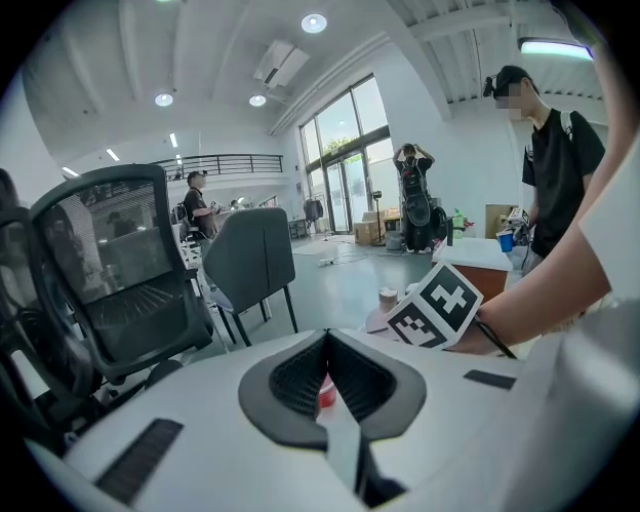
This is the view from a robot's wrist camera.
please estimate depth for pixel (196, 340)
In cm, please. Depth: 41.5 cm.
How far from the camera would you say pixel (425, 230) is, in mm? Looks like 2110 mm.
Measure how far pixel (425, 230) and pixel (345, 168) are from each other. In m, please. About 3.002 m apart.
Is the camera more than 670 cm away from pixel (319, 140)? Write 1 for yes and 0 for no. 0
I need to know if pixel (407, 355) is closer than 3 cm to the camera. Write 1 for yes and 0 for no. 0
